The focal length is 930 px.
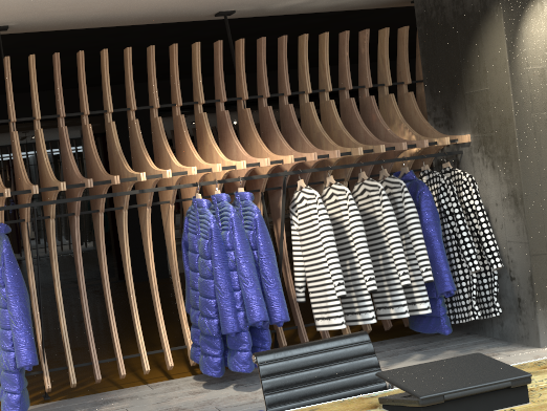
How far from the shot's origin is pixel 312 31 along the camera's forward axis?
10.4 m

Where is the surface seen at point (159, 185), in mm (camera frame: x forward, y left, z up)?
(7206, 887, 159)

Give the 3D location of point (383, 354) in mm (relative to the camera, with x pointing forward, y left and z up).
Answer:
(7063, -807, -1109)

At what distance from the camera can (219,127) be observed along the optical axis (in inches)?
291

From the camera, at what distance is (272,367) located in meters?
3.32

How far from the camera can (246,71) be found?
45.8 feet

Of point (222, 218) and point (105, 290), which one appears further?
point (105, 290)

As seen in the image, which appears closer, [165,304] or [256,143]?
[256,143]

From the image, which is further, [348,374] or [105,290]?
[105,290]

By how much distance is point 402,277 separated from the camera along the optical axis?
657 centimetres

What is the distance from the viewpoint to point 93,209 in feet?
22.9

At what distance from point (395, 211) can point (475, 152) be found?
804mm

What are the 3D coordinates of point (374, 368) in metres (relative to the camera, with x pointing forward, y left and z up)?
(3.49, -0.37, -0.60)

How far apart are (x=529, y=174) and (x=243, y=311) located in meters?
2.26

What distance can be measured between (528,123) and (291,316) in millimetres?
3428

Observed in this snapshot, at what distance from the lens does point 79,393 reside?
6825 mm

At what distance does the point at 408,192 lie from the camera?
22.2 feet

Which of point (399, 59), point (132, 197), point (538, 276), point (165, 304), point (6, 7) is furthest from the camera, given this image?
point (132, 197)

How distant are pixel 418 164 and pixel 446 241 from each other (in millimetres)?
1094

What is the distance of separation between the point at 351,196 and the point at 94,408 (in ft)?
7.55

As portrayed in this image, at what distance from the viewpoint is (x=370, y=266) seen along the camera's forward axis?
6496 mm

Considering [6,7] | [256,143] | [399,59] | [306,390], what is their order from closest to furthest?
[306,390] → [6,7] → [256,143] → [399,59]

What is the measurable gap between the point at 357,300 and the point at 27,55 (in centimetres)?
463
